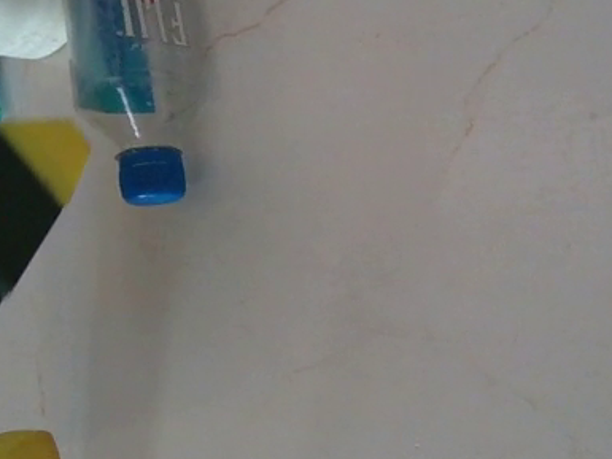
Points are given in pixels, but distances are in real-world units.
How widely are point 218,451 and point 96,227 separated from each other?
167mm

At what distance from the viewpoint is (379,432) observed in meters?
0.249

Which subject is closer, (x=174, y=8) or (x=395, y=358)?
(x=395, y=358)

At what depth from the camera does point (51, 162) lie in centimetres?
23.1

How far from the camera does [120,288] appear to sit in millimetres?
387

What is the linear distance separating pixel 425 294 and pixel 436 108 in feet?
0.229

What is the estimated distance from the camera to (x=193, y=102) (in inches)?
13.06

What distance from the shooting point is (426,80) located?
0.233m

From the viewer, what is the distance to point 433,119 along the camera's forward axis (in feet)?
0.756

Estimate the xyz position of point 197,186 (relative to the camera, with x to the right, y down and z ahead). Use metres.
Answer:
(-0.055, -0.022, 0.331)

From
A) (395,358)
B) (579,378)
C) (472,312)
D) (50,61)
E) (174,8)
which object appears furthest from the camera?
(50,61)

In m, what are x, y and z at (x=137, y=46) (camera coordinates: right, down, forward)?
(-0.079, -0.086, 0.303)

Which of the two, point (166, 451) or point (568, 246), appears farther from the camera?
point (166, 451)

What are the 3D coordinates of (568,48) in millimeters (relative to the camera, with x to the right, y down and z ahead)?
(84, -58, 195)

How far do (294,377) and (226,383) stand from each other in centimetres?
5.0

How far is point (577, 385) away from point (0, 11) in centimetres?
36.9

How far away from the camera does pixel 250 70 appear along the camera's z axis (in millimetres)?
302

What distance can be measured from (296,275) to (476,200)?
3.74 inches

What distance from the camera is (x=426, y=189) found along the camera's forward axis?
0.233m

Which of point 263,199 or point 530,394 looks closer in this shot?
point 530,394

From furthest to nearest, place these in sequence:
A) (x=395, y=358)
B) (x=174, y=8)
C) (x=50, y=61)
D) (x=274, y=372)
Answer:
1. (x=50, y=61)
2. (x=174, y=8)
3. (x=274, y=372)
4. (x=395, y=358)

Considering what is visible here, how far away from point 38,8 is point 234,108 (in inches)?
6.36

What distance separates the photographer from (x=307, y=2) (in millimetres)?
276
